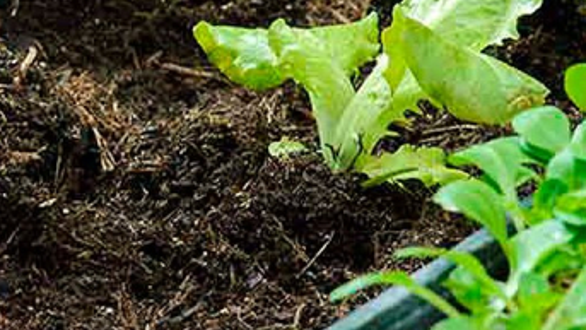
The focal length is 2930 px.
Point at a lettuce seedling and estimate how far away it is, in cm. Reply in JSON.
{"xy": [402, 60], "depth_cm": 74.6}
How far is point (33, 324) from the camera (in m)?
0.717
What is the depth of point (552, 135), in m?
0.630
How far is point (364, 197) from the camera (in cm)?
75.2
